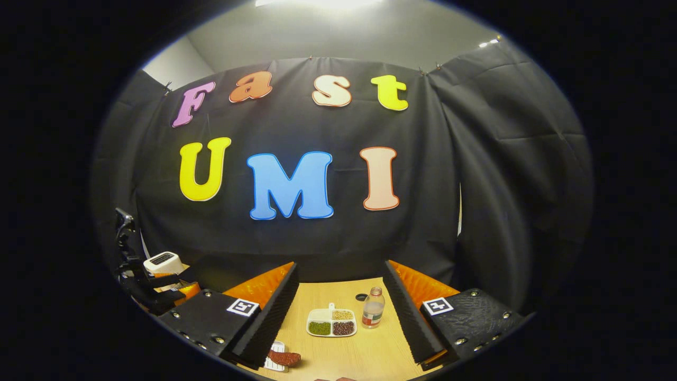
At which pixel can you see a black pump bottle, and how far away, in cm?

This image doesn't seem to have a black pump bottle in it.

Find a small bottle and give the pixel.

column 373, row 308

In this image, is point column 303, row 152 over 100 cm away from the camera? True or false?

False

